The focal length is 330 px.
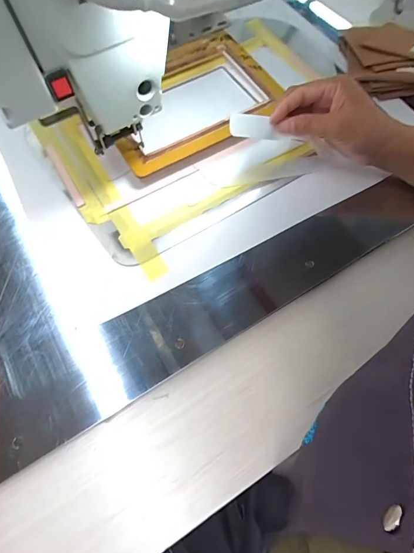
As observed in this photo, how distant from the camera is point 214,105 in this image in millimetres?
500

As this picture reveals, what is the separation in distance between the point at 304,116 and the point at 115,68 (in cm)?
19.0

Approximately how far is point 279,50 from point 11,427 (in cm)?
59.7

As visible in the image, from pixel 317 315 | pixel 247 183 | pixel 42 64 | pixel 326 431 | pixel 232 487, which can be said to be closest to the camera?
pixel 326 431

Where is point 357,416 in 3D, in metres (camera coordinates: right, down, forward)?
(0.100, 0.093, 0.218)

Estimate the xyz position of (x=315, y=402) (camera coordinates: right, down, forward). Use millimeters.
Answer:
(100, 117, 303)

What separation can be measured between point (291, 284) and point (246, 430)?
15.0 centimetres

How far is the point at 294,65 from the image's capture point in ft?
1.639

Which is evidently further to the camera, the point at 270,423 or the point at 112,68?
the point at 270,423

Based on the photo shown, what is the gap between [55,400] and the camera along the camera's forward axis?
297 millimetres

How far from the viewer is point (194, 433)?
296mm

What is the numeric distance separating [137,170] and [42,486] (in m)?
0.320

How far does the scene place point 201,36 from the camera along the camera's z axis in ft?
1.538

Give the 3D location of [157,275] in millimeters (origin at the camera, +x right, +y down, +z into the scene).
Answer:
(-52, -1, 344)

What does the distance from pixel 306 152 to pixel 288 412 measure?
30.0 centimetres

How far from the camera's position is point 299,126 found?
13.51 inches

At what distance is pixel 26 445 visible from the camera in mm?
281

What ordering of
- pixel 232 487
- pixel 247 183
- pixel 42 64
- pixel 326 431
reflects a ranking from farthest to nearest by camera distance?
pixel 247 183 > pixel 232 487 > pixel 42 64 > pixel 326 431

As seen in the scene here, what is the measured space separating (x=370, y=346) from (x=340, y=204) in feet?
0.534

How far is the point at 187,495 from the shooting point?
27.8 cm

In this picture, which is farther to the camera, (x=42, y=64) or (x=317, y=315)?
(x=317, y=315)

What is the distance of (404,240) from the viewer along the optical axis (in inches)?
14.72

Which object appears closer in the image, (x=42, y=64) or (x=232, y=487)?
(x=42, y=64)
